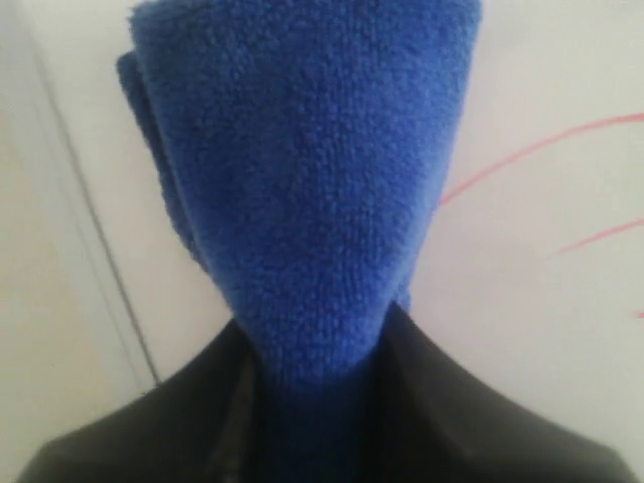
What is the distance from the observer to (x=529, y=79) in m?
0.129

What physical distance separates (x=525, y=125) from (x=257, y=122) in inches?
3.11

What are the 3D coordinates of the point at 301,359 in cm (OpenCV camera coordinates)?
(-0.3, 2.6, 9.1)

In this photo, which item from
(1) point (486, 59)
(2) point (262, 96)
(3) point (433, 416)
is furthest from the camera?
(1) point (486, 59)

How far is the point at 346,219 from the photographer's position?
8.9cm

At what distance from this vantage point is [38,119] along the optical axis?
142mm

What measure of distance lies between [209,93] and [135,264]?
0.079 m

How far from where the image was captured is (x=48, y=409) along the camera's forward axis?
0.161 meters

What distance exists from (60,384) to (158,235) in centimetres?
6.1

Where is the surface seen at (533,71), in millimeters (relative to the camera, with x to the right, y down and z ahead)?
(55, -38, 128)

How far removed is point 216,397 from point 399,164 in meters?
0.050

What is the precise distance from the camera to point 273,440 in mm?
95

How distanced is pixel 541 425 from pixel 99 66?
13.5cm

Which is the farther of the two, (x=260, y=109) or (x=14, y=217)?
(x=14, y=217)

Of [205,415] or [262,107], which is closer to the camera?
[205,415]

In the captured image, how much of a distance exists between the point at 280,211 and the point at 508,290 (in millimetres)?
81

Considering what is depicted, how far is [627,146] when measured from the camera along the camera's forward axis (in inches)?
5.10

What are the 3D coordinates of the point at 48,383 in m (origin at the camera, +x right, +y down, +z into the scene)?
(-0.087, 0.053, 0.160)

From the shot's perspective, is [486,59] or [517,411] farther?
[486,59]

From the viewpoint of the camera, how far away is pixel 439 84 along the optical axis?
0.306 ft

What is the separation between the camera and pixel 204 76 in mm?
86

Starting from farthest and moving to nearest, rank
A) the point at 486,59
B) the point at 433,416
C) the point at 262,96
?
the point at 486,59 > the point at 262,96 > the point at 433,416

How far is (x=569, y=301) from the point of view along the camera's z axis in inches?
5.44
